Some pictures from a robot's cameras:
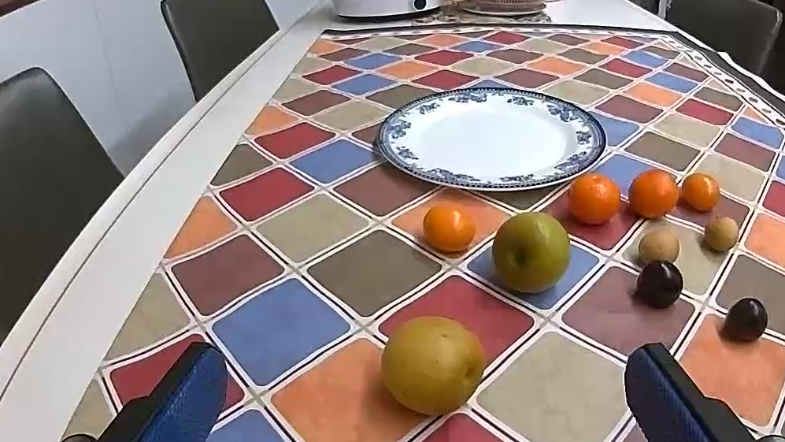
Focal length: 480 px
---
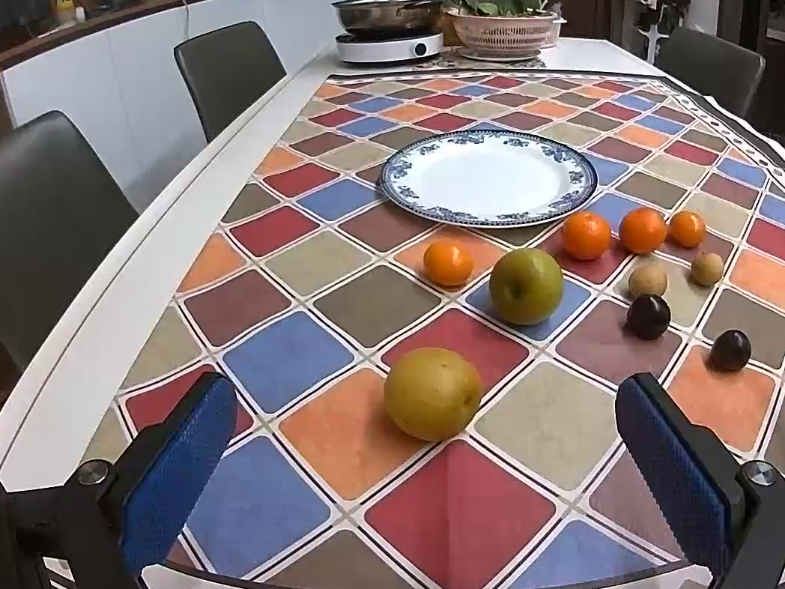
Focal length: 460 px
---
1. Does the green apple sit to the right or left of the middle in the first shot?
right
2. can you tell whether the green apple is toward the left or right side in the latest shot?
right
